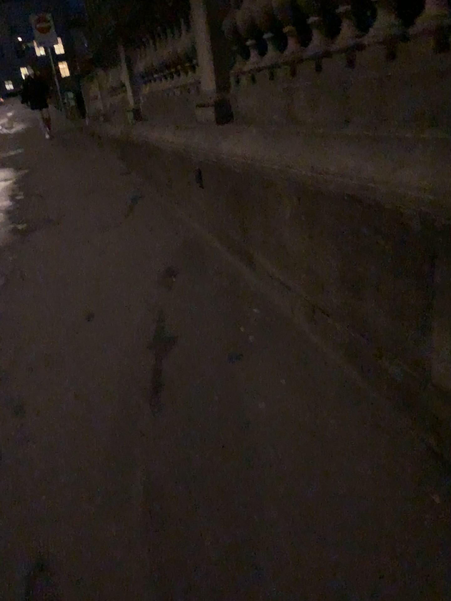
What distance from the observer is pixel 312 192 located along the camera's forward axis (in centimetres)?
201

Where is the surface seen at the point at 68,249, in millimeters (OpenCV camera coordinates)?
(-1280, -369, 4082)

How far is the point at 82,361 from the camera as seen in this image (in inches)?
96.9

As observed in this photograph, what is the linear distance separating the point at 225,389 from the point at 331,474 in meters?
0.61

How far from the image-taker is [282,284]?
2570 millimetres

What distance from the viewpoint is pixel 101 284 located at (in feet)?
10.9

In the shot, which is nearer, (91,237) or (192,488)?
(192,488)

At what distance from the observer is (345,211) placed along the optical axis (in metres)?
1.82

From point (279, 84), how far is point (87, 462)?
1999 mm

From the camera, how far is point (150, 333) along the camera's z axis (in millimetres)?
2625

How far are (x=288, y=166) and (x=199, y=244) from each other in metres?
1.60

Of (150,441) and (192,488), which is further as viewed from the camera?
(150,441)

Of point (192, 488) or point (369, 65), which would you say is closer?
point (192, 488)

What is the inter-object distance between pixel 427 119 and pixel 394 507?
118 cm

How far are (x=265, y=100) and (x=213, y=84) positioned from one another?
751mm

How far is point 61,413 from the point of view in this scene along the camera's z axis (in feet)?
6.92

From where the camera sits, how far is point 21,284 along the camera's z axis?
3523 millimetres

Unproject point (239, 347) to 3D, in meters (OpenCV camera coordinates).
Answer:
(0.07, 0.25, 2.37)

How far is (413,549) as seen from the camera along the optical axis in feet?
4.46

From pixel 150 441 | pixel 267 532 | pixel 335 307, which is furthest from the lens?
pixel 335 307

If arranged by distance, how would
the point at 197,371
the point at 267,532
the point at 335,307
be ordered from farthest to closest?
1. the point at 197,371
2. the point at 335,307
3. the point at 267,532

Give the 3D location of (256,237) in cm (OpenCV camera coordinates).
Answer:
(17, -31, 273)

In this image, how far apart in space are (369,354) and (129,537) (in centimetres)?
106
